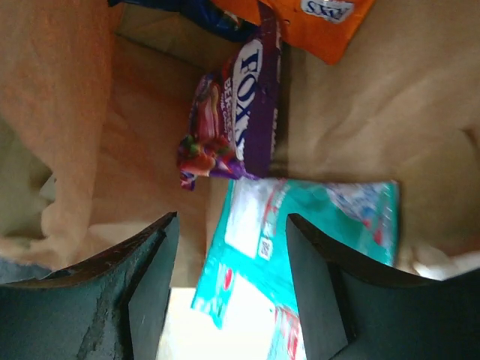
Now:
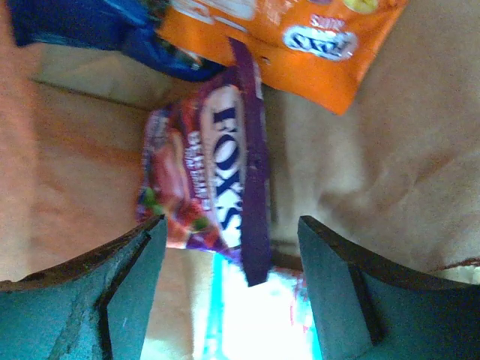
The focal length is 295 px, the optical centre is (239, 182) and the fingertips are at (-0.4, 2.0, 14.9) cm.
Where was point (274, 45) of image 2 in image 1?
[294, 10]
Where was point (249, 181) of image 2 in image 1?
[258, 102]
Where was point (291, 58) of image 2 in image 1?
[305, 20]
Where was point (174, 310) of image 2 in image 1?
[194, 220]
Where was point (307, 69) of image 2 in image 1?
[316, 30]
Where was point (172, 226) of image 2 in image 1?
[203, 159]
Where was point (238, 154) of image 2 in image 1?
[254, 87]
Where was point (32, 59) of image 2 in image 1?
[115, 15]
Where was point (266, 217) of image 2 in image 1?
[271, 136]
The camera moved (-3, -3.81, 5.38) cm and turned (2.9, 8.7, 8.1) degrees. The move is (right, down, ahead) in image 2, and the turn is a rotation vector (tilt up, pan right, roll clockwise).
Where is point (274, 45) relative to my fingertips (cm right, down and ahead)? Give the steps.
Match in image 1: (294, 10)
Lens distortion: small
With the camera's turn undone = (294, 10) rotated by (-2.9, -8.7, -8.1) degrees = (225, 28)
Disparity in x = 225 − 274 = -49 px
Pixels from centre = 225 − 239 = -14 px
Depth = (focal length × move right − pixels from centre × move ahead) / disparity = (295 × (-3) − (-14) × 5.38) / (-49) = (-885 − (-75.32)) / (-49) = -809.68 / (-49) = 16.5 cm
Right of the camera = (x − centre x) × depth / focal length = (274 − 239) × 16.5 / 295 = 2.0 cm
Down from the camera = (y − centre y) × depth / focal length = (45 − 182) × 16.5 / 295 = -7.7 cm
From the fingertips = (right, down, depth) − fingertips = (2.0, -7.7, 16.5) − (-0.4, 2.0, 14.9) = (2.4, -9.7, 1.6) cm
Between the fingers? no
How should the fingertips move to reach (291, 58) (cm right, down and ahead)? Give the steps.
Match in image 1: (305, 20)
Lens distortion: small
With the camera's turn undone = (305, 20) rotated by (-2.9, -8.7, -8.1) degrees = (237, 37)
Disparity in x = 237 − 291 = -54 px
Pixels from centre = 237 − 239 = -2 px
Depth = (focal length × move right − pixels from centre × move ahead) / disparity = (295 × (-3) − (-2) × 5.38) / (-54) = (-885 − (-10.76)) / (-54) = -874.24 / (-54) = 16.2 cm
Right of the camera = (x − centre x) × depth / focal length = (291 − 239) × 16.2 / 295 = 2.9 cm
Down from the camera = (y − centre y) × depth / focal length = (58 − 182) × 16.2 / 295 = -6.8 cm
From the fingertips = (right, down, depth) − fingertips = (2.9, -6.8, 16.2) − (-0.4, 2.0, 14.9) = (3.3, -8.8, 1.3) cm
Between the fingers? no
